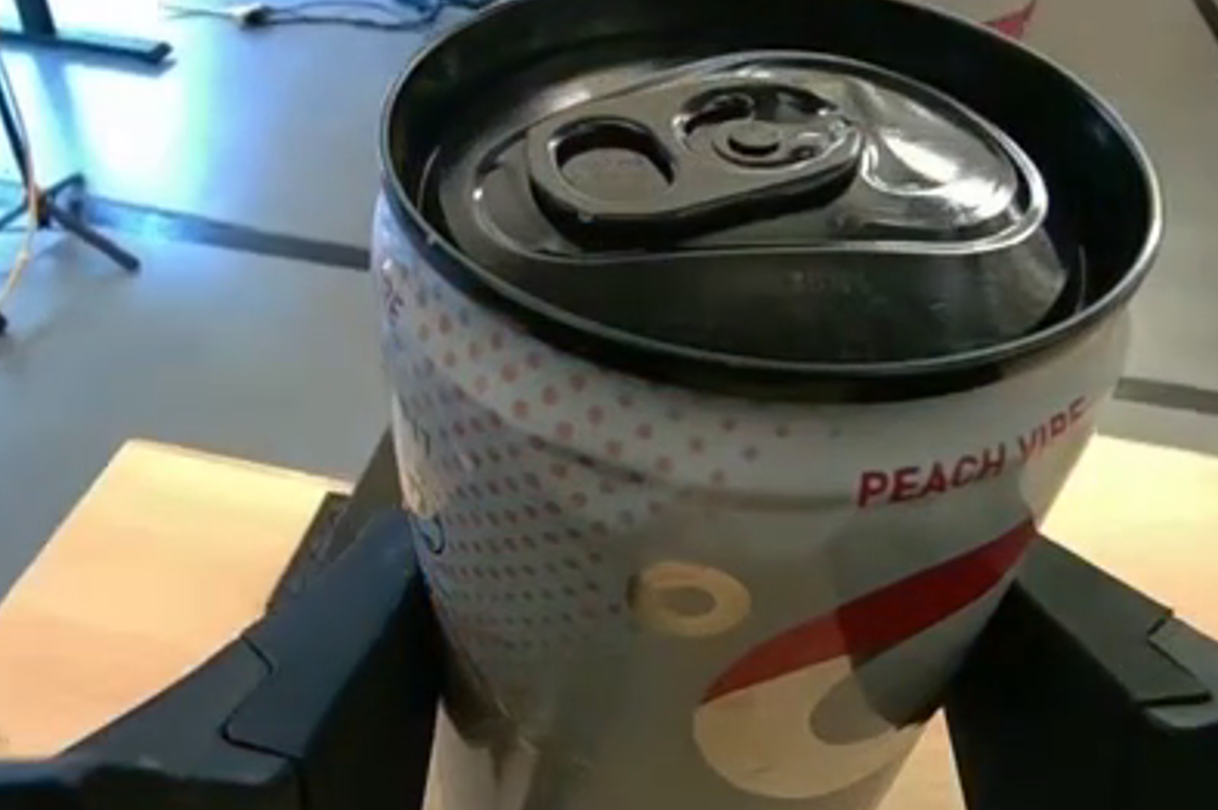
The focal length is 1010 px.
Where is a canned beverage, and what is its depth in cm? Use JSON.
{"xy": [771, 211], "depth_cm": 7.5}
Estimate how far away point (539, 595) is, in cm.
7.5
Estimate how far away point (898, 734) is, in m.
0.085
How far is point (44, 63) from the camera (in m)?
2.700
